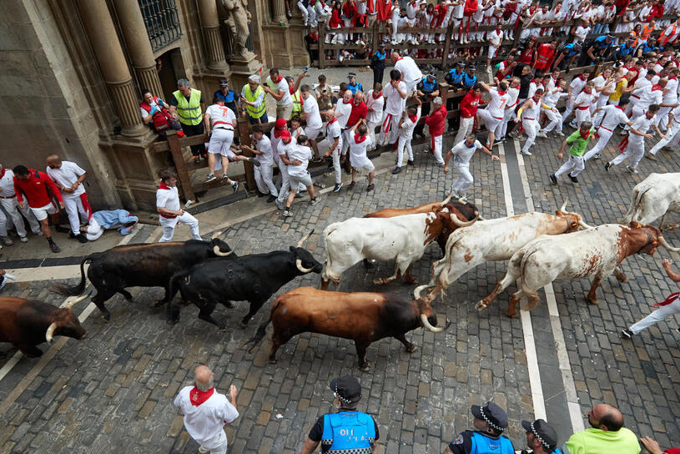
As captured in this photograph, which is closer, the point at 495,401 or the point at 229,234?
the point at 495,401

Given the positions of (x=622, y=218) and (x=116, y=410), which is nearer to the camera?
(x=116, y=410)

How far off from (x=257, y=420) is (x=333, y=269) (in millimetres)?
2641

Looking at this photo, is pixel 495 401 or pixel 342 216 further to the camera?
pixel 342 216

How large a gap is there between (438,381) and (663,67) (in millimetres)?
15967

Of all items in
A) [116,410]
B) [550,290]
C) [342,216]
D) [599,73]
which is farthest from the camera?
[599,73]

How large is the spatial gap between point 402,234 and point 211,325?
365cm

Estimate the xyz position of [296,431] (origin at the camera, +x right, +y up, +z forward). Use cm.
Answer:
(-59, -277, 550)

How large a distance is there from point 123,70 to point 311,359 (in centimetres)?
714

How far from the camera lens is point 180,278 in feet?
20.9

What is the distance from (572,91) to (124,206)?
13.9 meters

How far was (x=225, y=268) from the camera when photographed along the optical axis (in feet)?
21.0

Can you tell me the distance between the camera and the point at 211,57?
13.1 meters

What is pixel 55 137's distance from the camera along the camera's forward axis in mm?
8661

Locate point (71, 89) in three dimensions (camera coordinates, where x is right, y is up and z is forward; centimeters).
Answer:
(-533, 272, 832)

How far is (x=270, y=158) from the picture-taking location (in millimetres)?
9763

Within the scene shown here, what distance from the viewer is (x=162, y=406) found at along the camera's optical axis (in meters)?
5.80

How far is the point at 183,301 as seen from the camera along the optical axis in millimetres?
7278

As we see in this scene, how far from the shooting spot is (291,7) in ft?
55.1

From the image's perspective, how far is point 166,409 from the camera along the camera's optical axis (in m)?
5.78

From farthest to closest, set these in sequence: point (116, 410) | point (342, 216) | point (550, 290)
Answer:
1. point (342, 216)
2. point (550, 290)
3. point (116, 410)

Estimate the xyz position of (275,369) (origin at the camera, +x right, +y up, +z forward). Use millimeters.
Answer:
(-990, -2198, 6308)

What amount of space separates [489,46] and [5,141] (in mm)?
18993
